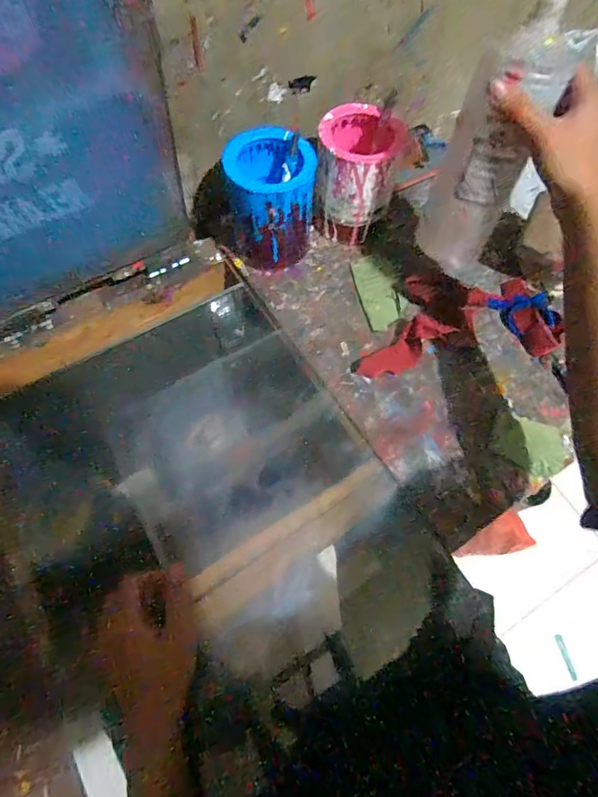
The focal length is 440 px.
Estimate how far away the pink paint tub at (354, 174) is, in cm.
60.6
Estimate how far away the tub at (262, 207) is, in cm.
57.6
